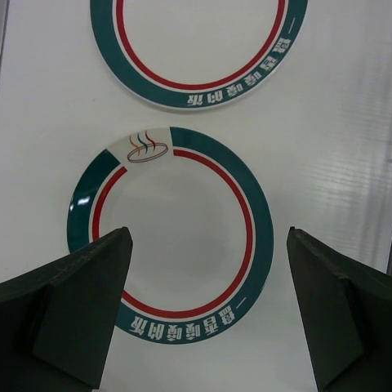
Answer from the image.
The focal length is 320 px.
1. What about the teal-and-red banded plate near (174, 254), within 8 cm of the jaw tips?
A: No B: Yes
A: No
